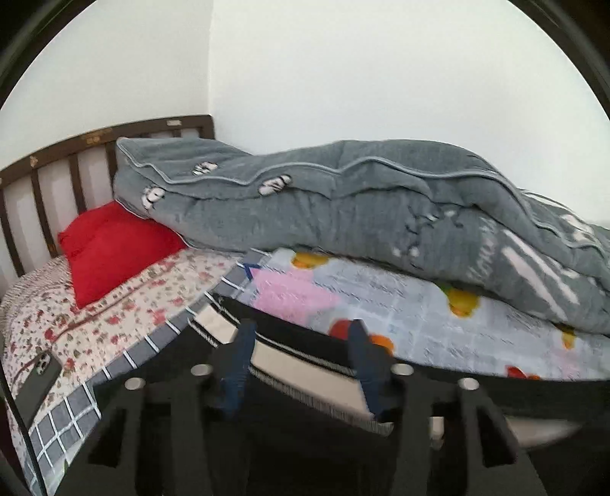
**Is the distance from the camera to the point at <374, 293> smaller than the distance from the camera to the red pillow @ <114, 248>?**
Yes

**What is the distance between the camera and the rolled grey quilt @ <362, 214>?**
36.2 cm

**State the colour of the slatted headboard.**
The slatted headboard is dark brown.

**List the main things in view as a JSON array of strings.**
["grey quilt", "red pillow", "wooden headboard", "floral fabric", "patterned bedding", "black cloth with a cream stripe", "dark phone-like object", "white wall", "black gripper"]

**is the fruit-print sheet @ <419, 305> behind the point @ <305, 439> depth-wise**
Yes

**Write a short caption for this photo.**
Gripper facing a bed with bunched bedding

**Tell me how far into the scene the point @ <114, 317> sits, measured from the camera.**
28.1 cm

